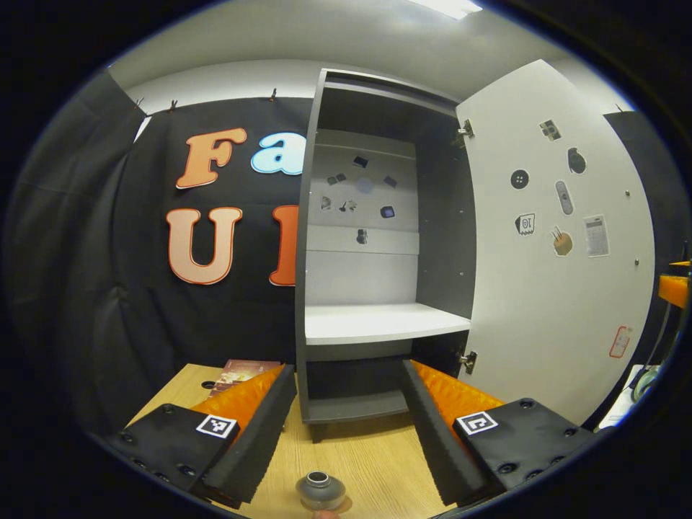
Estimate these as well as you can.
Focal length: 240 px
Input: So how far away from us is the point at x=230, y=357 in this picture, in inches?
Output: 28.3 inches
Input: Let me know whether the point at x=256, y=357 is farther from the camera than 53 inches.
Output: no
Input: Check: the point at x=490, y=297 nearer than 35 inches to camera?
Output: yes
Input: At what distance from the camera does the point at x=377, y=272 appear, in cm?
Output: 66.2 centimetres
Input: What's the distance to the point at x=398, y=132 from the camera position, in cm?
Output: 62.9 centimetres
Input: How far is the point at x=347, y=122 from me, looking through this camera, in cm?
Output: 58.1 centimetres
